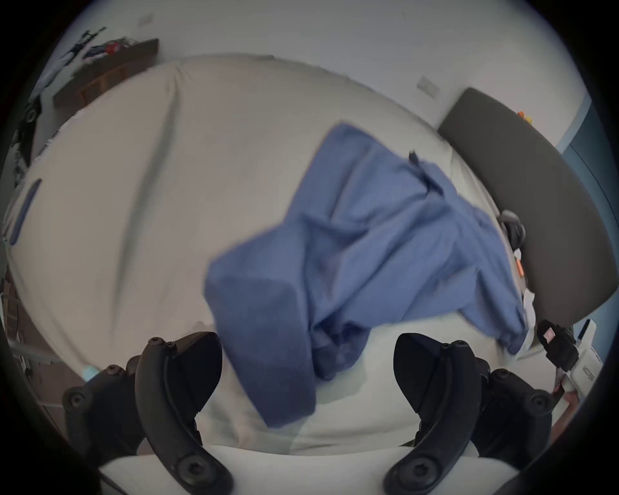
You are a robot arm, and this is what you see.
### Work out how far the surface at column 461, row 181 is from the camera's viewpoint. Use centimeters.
That's 44.3 centimeters.

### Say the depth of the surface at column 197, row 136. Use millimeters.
Roughly 172 millimeters.

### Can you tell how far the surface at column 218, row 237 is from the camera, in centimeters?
13.1 centimeters from the camera.

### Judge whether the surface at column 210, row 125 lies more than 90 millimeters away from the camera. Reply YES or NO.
YES

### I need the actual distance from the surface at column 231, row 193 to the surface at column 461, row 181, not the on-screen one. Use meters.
Estimated: 0.662 meters.

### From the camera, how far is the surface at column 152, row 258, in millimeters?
I'd say 106 millimeters.

